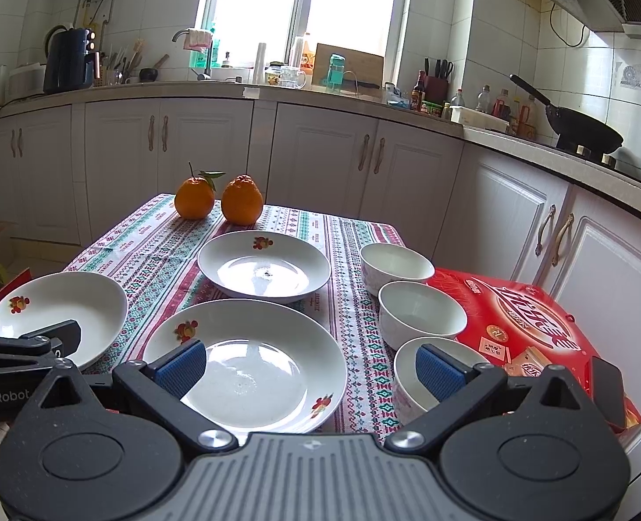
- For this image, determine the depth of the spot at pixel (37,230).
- Close to 120.1cm.
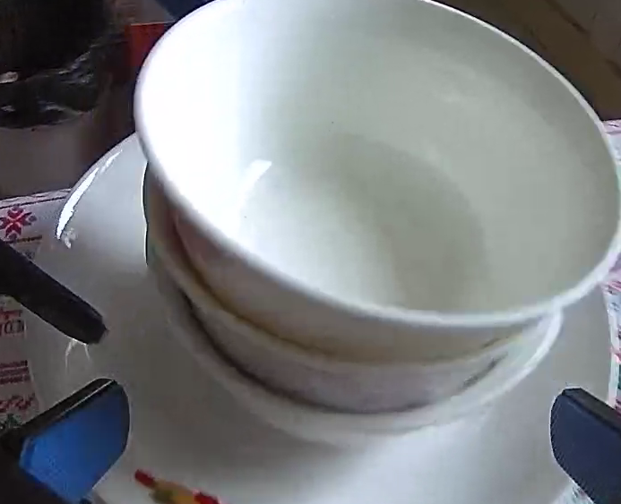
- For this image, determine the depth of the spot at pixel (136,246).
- Close to 22.3cm.
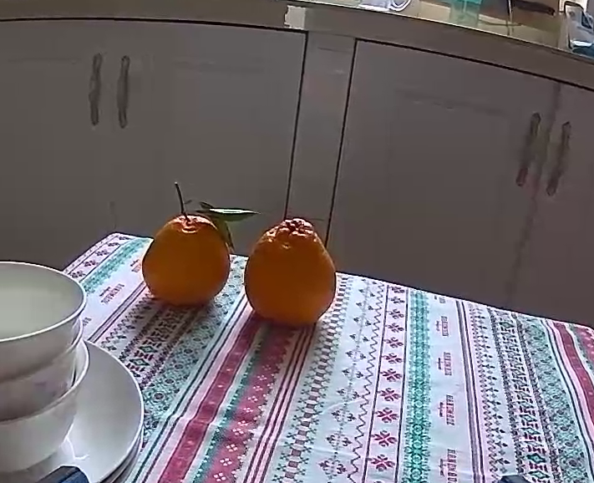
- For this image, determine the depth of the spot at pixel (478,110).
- Close to 110.0cm.
